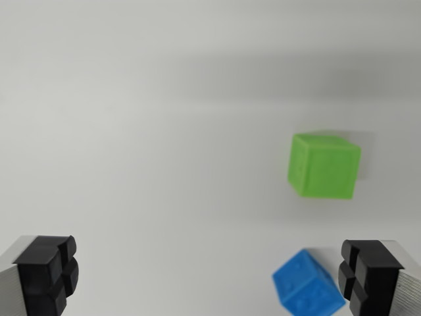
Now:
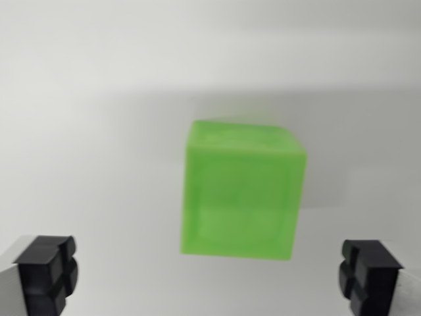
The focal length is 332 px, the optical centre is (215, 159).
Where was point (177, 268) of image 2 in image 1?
[281, 215]
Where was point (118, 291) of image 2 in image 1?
[247, 228]
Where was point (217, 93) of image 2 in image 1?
[307, 120]
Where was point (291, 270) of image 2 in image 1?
[344, 214]
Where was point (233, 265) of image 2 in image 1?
[312, 212]
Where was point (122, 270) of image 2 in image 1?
[251, 216]
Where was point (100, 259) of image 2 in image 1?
[240, 210]
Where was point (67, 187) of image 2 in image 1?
[226, 170]
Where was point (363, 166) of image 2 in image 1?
[382, 156]
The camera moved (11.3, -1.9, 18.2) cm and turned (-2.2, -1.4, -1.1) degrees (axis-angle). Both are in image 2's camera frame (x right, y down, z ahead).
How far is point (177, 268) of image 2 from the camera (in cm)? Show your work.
In image 1: (281, 215)
Lens distortion: small
Corrected for the turn = (281, 215) rotated by (2.2, 1.4, 1.1) degrees = (288, 204)
Parallax in x = 288 - 177 = 111 px
Pixels from centre = 288 - 215 = 73 px
Depth = (focal length × move right - pixels from centre × move ahead) / parallax = (332 × 11.3 - 73 × 18.2) / 111 = (3751.6 - 1328.6) / 111 = 2423 / 111 = 21.8 cm
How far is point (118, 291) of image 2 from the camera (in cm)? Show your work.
In image 1: (247, 228)
Lens distortion: small
Corrected for the turn = (247, 228) rotated by (2.2, 1.4, 1.1) degrees = (254, 216)
Parallax in x = 254 - 118 = 136 px
Pixels from centre = 254 - 215 = 39 px
Depth = (focal length × move right - pixels from centre × move ahead) / parallax = (332 × 11.3 - 39 × 18.2) / 136 = (3751.6 - 709.8) / 136 = 3041.8 / 136 = 22.4 cm
